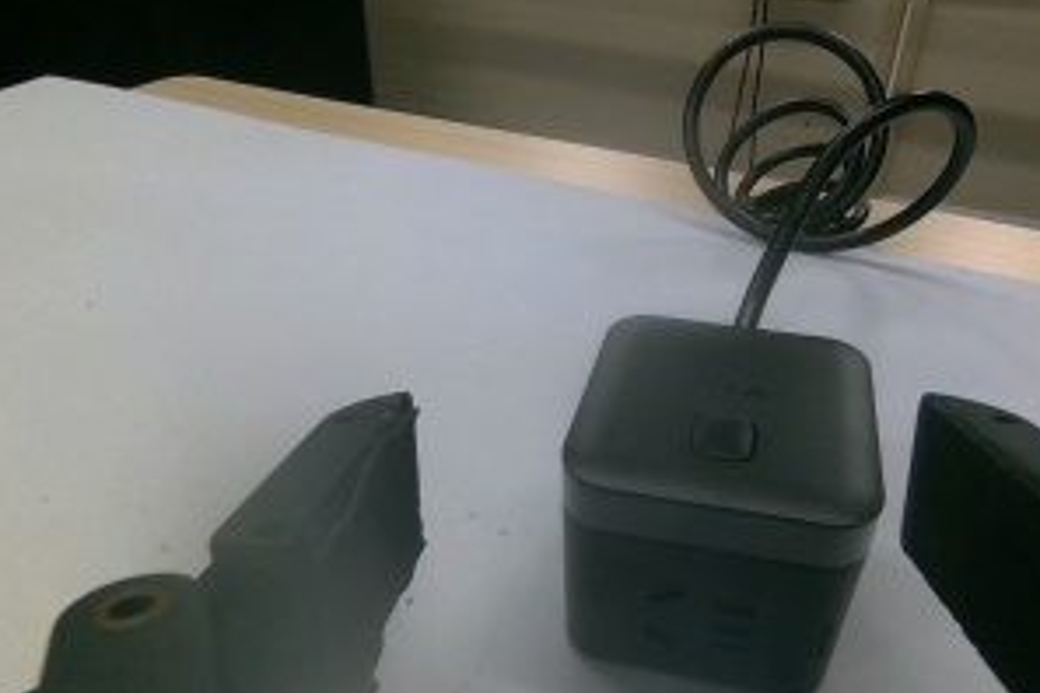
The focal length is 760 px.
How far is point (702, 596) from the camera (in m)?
0.15
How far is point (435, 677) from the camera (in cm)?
16.9
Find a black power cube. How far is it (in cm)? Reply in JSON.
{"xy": [723, 446], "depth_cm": 14.3}
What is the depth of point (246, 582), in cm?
6.4
